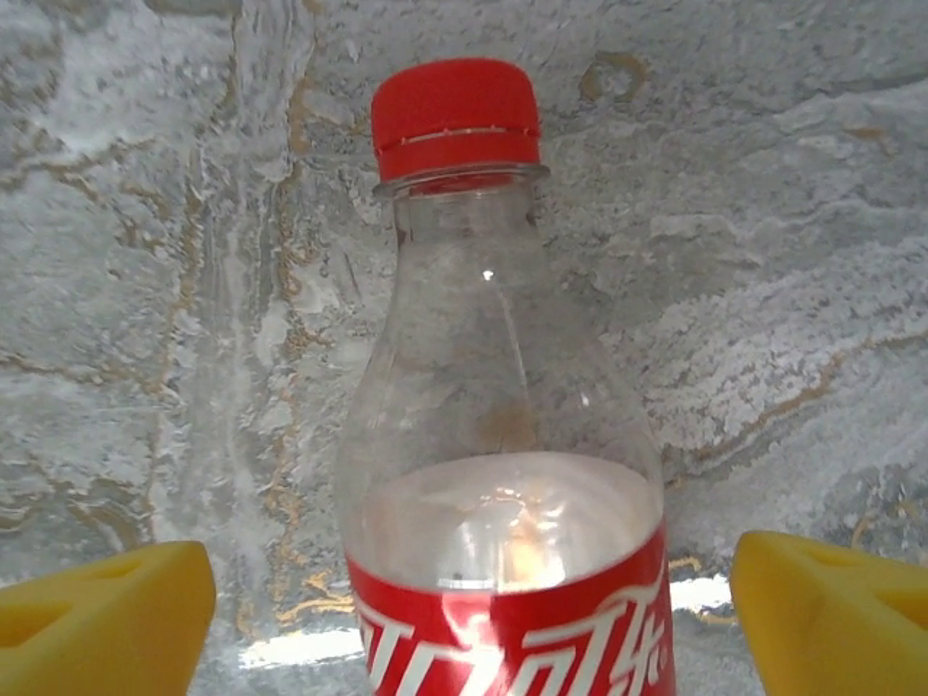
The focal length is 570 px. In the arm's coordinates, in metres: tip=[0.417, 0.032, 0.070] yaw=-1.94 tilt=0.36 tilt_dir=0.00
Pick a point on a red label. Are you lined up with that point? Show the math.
Red label: pixel (590, 637)
Spot straight below the gripper: (472, 562)
Error right in the image: about 0.019 m
Error up in the image: about -0.009 m
Image right, in the arm's axes = (cos(yaw), sin(yaw)) = (cos(-1.94), sin(-1.94)) = (-0.361, -0.933)
Image up, in the arm's axes = (-sin(yaw), cos(yaw)) = (0.933, -0.361)
Move = error right * image right + error up * image up = 0.019 * (-0.361, -0.933) + (-0.009) * (0.933, -0.361) = (-0.015, -0.014) m
Goal = tip + move = (0.417, 0.032) + (-0.015, -0.014) = (0.402, 0.018) m
Length of the move = sqrt((-0.015)^2 + (-0.014)^2) = 0.021 m
Lined up (within 0.02 m)? 0.021 >= 0.02, so no
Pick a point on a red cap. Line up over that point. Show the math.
Red cap: pixel (458, 112)
Spot straight below the gripper: (472, 562)
Error right in the image: about -0.001 m
Error up in the image: about 0.072 m
Image right, in the arm's axes = (cos(yaw), sin(yaw)) = (cos(-1.94), sin(-1.94)) = (-0.361, -0.933)
Image up, in the arm's axes = (-sin(yaw), cos(yaw)) = (0.933, -0.361)
Move = error right * image right + error up * image up = -0.001 * (-0.361, -0.933) + 0.072 * (0.933, -0.361) = (0.068, -0.025) m
Goal = tip + move = (0.417, 0.032) + (0.068, -0.025) = (0.485, 0.007) m
Length of the move = sqrt(0.068^2 + (-0.025)^2) = 0.072 m
Already lined up (within 0.02 m)? 0.072 >= 0.02, so no
